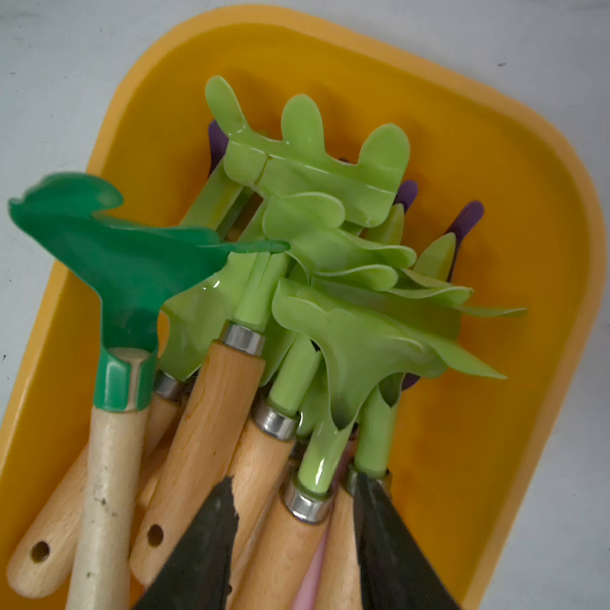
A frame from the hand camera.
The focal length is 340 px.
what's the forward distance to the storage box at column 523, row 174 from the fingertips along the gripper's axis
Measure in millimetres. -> 56 mm.
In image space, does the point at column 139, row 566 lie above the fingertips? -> No.
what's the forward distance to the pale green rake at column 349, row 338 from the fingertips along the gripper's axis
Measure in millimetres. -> 38 mm.
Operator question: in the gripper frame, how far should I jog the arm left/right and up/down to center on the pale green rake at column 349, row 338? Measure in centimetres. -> Right by 1.7 cm, up by 2.6 cm.
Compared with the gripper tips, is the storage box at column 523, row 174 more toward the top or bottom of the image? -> Top.
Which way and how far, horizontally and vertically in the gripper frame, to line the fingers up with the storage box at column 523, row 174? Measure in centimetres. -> Right by 7.3 cm, up by 7.4 cm.
